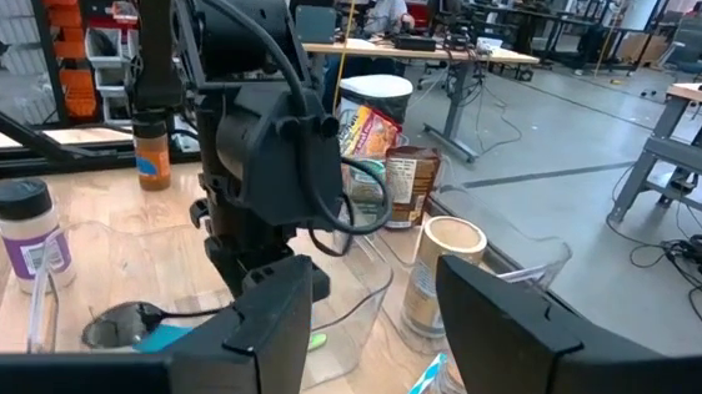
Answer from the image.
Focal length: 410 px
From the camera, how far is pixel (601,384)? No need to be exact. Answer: 5 centimeters.
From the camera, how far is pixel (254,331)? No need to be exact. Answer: 6 centimeters.
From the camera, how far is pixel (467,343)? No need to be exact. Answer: 9 centimeters.
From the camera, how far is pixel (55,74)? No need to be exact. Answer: 222 centimeters.
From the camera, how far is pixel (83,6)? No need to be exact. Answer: 199 centimeters.
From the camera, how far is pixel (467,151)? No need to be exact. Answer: 316 centimeters.
